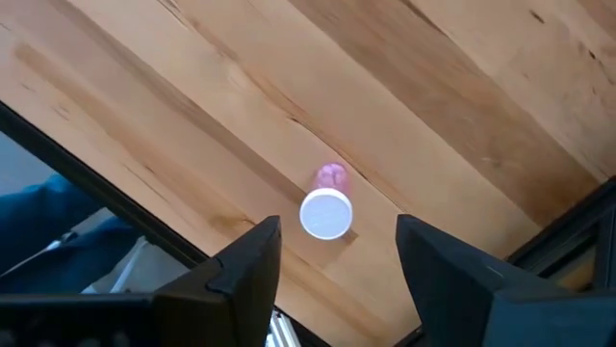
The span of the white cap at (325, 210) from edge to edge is 2.6 cm.
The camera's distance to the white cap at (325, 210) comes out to 15.6 cm.
